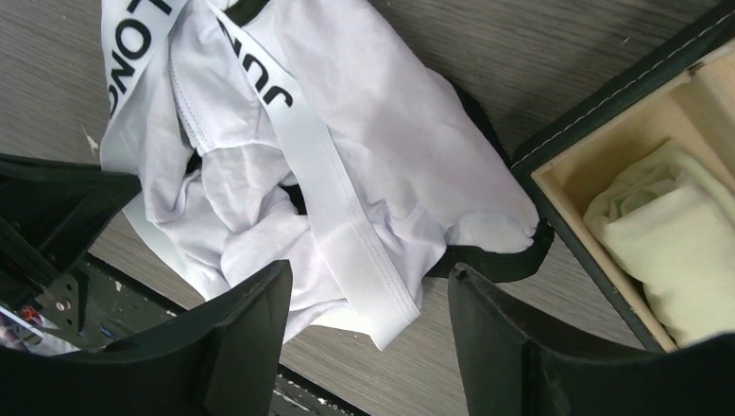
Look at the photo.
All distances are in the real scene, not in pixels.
The estimated distance from point 604,85 to point 718,315 is 0.102 meters.
The range from the camera to point 718,315 is 0.144 meters.
Seen from the camera, point 396,64 lies at a depth of 0.177 meters.
Depth-wise, of point 604,85 and point 251,386, the nearer is point 251,386.
The picture puts point 364,87 at a depth of 0.186 meters.
The distance from the camera to point 326,372 is 0.289 meters.
The direct distance between point 326,372 and point 421,331 works out to 0.085 meters.
Measured from the camera, point 421,331 is 0.250 meters away.
